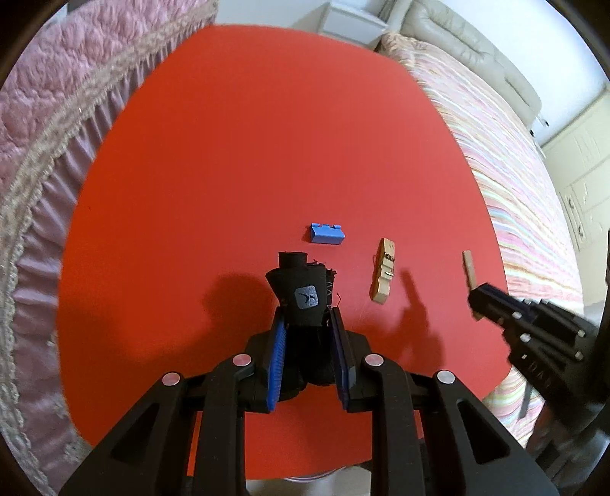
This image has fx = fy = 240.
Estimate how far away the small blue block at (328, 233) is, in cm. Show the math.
True span ≈ 2.8 cm
Opposite edges: (310, 232), (344, 235)
Span in the image = sqrt((344 - 310)^2 + (235 - 232)^2) = 34 px
Depth = focal length * true span / span in the image = 240 * 2.8 / 34 = 19.8 cm
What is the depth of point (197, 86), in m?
0.21
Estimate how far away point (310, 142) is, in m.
0.22
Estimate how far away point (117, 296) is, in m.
0.13
